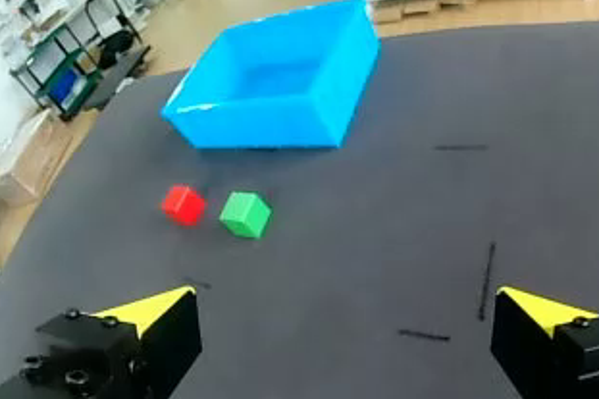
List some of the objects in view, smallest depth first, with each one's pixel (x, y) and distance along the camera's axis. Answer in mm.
green cube: [245, 214]; 351 mm
red cube: [182, 203]; 399 mm

